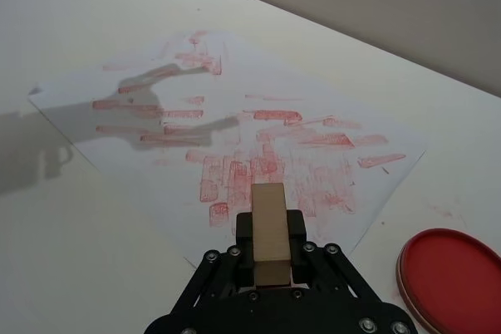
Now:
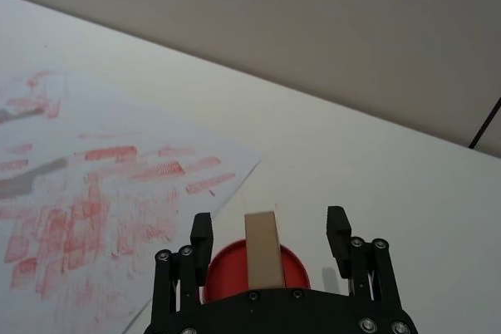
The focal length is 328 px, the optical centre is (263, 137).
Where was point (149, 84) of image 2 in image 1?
[302, 54]
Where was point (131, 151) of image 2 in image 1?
[296, 117]
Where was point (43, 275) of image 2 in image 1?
[236, 220]
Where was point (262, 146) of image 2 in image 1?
[430, 131]
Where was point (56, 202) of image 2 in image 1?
[235, 154]
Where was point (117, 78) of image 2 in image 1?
[270, 45]
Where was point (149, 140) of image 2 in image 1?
[311, 109]
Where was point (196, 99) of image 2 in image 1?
[351, 74]
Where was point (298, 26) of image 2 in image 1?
[473, 7]
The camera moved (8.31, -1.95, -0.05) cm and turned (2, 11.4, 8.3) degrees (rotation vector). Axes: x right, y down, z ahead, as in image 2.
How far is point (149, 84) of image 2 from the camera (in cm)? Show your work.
Match in image 1: (302, 54)
Lens distortion: small
Without the rotation = (302, 54) rotated by (-2, -11.4, -8.3) degrees = (225, 66)
Shift in x = 225 - 149 = 76 px
Pixels from centre = 225 - 263 = -38 px
Depth = (focal length * move right - pixels from centre * move ahead) / shift = (328 * 8.31 - (-38) * (-0.05)) / 76 = (2725.68 - 1.9) / 76 = 2723.78 / 76 = 35.8 cm
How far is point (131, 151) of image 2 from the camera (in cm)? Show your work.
Match in image 1: (296, 117)
Lens distortion: small
Without the rotation = (296, 117) rotated by (-2, -11.4, -8.3) degrees = (228, 129)
Shift in x = 228 - 131 = 97 px
Pixels from centre = 228 - 263 = -35 px
Depth = (focal length * move right - pixels from centre * move ahead) / shift = (328 * 8.31 - (-35) * (-0.05)) / 97 = (2725.68 - 1.75) / 97 = 2723.93 / 97 = 28.1 cm
